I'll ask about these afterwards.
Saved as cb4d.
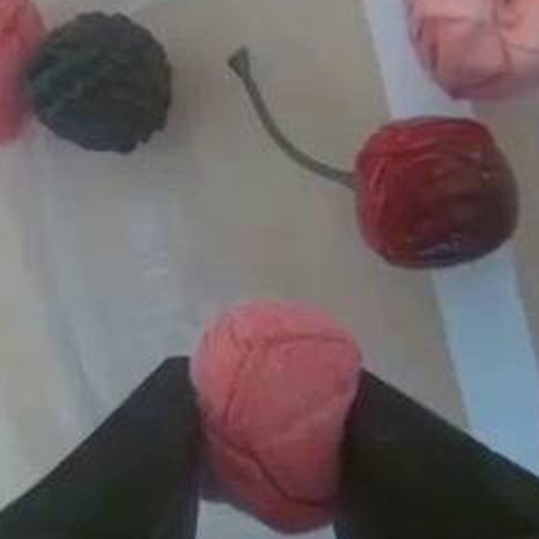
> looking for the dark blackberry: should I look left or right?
left
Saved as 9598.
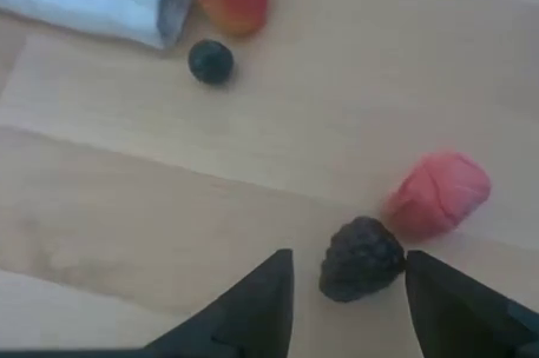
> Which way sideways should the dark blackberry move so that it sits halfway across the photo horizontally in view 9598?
left
